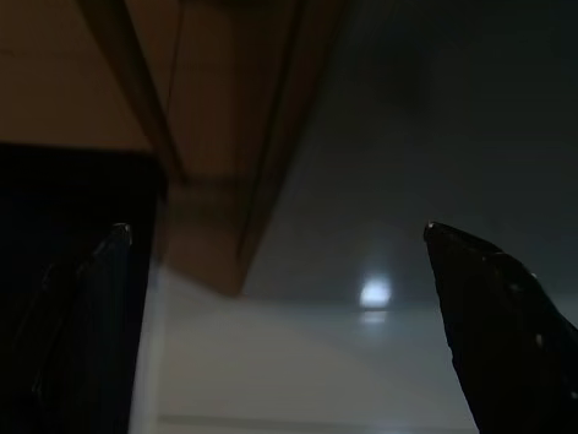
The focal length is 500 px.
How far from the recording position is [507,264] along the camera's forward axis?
0.288 ft

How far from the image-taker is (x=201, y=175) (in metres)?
0.84

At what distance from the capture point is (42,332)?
6.8 centimetres

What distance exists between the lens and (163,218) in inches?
31.77

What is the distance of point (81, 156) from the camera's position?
0.80 meters

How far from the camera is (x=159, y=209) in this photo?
79.8cm

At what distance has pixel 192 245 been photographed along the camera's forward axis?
793mm

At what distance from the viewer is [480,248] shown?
0.09 m

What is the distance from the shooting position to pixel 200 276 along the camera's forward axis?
2.551 feet
